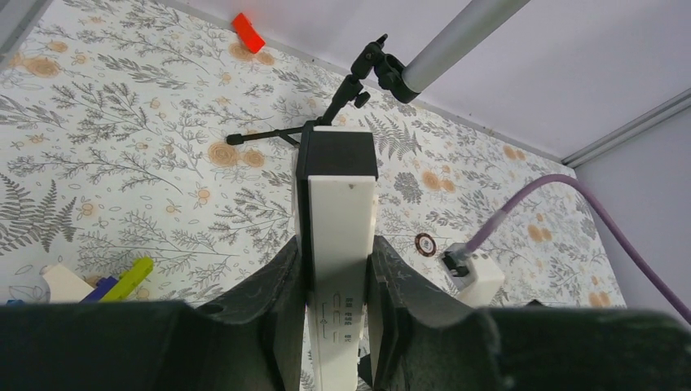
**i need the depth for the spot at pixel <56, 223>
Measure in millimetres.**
345 mm

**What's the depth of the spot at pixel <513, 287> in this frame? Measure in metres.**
0.606 m

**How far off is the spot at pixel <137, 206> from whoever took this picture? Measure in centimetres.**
38.7 cm

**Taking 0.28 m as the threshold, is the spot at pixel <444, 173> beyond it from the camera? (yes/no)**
Yes

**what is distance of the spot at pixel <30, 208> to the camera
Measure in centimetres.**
34.1 cm

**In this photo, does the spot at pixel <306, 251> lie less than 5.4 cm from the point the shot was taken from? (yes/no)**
No

